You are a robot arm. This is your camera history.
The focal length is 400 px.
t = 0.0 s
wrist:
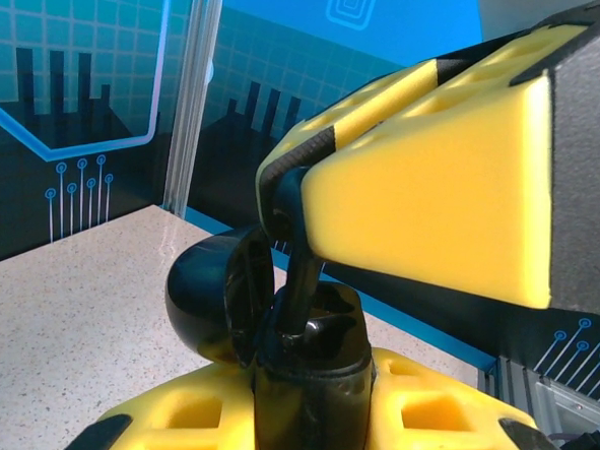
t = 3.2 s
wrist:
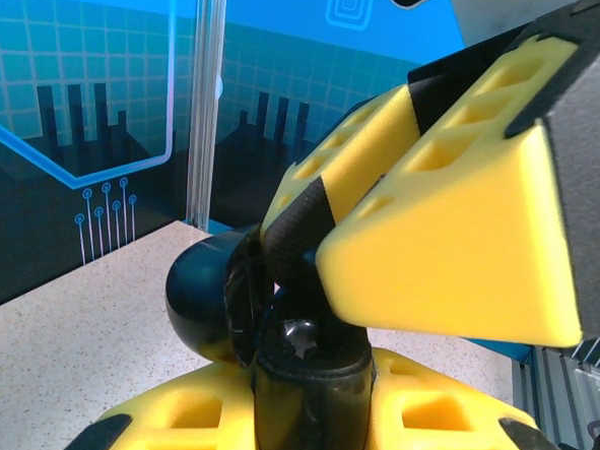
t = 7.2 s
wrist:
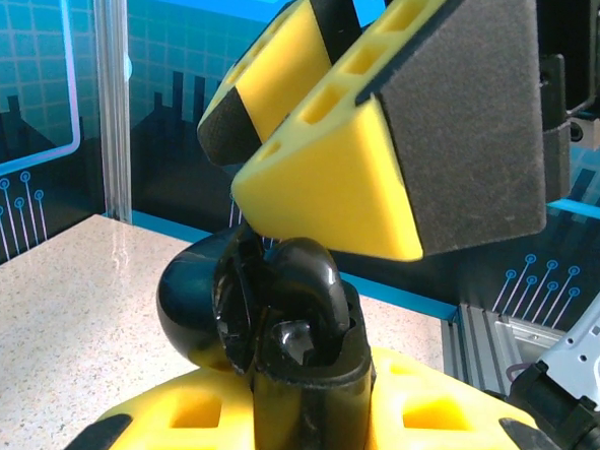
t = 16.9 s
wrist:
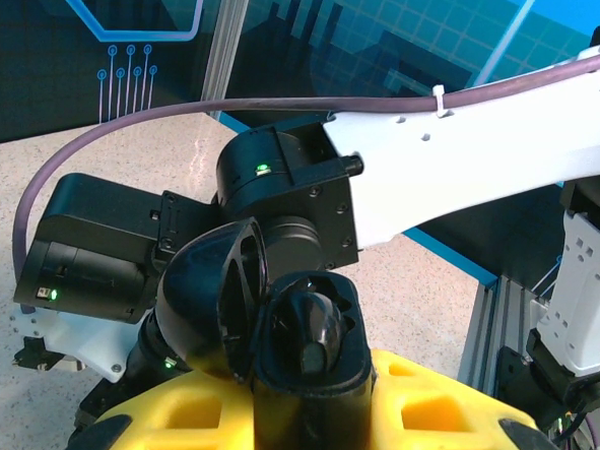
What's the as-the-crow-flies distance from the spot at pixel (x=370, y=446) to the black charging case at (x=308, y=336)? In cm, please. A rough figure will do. ~2 cm
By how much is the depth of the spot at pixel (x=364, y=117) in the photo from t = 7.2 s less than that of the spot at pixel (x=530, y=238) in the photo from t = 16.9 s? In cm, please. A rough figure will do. 65 cm
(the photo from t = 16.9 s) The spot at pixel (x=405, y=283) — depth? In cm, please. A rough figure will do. ~64 cm
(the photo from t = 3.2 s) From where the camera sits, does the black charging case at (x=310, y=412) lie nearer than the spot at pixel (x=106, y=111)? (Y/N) Y
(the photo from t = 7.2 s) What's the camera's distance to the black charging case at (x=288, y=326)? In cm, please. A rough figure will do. ~7 cm
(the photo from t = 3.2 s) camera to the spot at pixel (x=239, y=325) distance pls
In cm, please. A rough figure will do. ~8 cm
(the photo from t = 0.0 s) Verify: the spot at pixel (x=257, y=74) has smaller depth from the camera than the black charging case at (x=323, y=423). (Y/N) N
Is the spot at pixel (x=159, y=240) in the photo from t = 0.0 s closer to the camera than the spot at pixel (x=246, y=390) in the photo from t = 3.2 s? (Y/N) N
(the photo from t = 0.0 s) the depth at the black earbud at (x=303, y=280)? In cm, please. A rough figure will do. ~7 cm
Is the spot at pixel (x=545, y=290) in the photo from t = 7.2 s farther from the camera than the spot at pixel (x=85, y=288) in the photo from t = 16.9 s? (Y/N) Y
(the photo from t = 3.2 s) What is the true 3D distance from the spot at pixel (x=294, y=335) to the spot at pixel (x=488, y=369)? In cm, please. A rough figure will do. ~65 cm
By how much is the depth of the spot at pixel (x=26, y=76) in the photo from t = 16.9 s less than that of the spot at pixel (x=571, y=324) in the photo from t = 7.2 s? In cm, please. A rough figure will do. 14 cm
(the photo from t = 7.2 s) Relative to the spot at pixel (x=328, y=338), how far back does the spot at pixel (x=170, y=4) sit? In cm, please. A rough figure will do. ~60 cm
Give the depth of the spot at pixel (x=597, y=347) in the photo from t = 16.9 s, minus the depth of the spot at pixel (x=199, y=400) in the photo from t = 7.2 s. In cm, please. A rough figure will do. 30 cm
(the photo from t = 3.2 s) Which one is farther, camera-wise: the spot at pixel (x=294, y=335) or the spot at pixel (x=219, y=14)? the spot at pixel (x=219, y=14)
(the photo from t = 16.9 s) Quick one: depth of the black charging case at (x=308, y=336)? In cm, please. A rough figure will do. ~6 cm
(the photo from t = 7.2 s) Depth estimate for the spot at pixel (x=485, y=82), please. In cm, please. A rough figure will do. ~7 cm
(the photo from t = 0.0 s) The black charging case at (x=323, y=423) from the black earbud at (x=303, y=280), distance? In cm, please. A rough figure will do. ~2 cm
